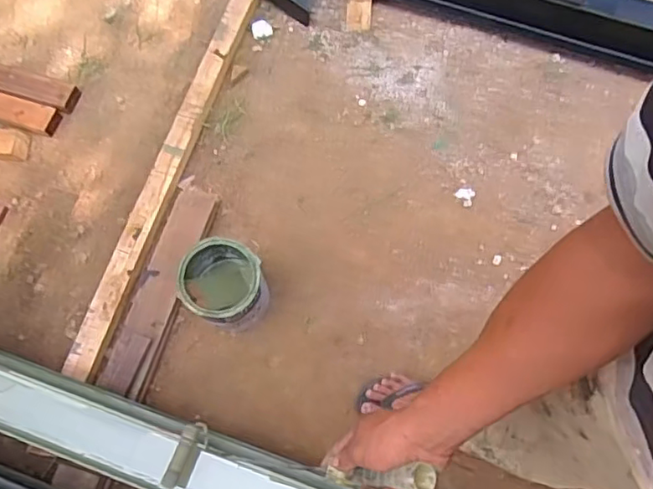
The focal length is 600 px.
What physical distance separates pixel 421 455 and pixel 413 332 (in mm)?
788

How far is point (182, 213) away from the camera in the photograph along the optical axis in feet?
4.729

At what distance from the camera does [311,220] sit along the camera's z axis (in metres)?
1.447

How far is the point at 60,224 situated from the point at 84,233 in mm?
66

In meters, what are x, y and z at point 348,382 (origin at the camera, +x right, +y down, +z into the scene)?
(0.049, 0.307, 1.339)

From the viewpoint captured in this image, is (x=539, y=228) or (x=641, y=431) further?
(x=539, y=228)

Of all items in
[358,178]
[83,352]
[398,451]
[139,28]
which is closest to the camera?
[398,451]

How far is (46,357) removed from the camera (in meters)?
1.374

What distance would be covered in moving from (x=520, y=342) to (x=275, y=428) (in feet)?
3.250

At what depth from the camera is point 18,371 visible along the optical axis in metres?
1.113

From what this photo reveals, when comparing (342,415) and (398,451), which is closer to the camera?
(398,451)

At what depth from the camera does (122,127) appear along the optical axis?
61.19 inches

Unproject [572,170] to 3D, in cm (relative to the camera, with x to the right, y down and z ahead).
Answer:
(58.7, -17.7, 143.5)

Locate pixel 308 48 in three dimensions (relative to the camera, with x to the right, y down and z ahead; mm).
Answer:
(-48, -524, 1604)

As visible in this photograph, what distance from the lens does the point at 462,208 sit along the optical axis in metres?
1.418

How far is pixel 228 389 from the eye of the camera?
133.1 centimetres

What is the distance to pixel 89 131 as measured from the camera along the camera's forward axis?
1563mm

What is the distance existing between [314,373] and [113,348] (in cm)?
44.9

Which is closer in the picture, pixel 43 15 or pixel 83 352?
pixel 83 352

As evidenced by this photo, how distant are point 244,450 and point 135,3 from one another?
1.314 m

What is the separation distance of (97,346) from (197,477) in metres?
0.469

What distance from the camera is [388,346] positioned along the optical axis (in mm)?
1328

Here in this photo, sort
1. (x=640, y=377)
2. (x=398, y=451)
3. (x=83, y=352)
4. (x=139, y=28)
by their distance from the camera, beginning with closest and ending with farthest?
(x=640, y=377)
(x=398, y=451)
(x=83, y=352)
(x=139, y=28)
